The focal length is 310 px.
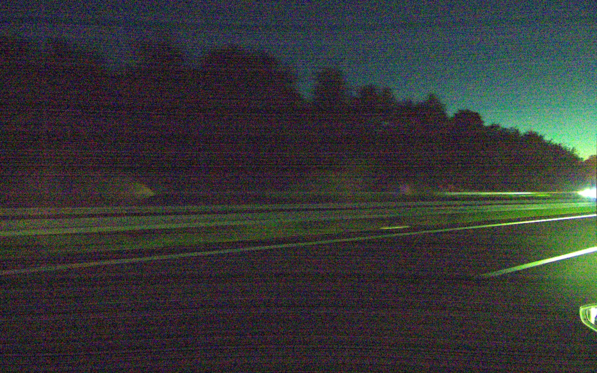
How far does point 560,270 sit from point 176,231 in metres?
8.60

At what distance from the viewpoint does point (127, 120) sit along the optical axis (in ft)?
92.4

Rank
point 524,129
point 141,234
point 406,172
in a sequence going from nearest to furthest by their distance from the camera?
1. point 141,234
2. point 406,172
3. point 524,129

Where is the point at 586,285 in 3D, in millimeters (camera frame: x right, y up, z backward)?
(4637, -1515, -4968)

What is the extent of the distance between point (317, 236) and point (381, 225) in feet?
10.4

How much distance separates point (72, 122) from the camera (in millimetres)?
26191

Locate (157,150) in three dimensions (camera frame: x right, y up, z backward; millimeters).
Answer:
(-13539, 3436, -29009)

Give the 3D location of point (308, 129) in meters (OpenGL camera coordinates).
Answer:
(1.11, 7.76, -41.76)

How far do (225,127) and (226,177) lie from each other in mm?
5001

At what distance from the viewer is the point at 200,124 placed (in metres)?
31.7

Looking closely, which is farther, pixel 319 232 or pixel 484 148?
pixel 484 148

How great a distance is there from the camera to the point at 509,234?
10219 mm

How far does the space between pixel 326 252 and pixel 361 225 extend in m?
4.13

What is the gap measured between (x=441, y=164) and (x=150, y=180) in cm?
4754

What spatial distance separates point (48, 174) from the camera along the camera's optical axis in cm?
2449

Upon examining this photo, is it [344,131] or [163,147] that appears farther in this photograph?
[344,131]

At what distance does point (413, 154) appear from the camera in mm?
47288

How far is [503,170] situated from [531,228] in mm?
64837

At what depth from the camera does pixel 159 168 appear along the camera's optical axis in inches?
1160

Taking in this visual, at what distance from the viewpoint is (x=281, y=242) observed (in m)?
7.95

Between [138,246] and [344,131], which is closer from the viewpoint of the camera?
[138,246]

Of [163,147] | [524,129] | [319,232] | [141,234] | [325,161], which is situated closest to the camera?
[141,234]

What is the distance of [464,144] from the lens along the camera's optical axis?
61.3 meters
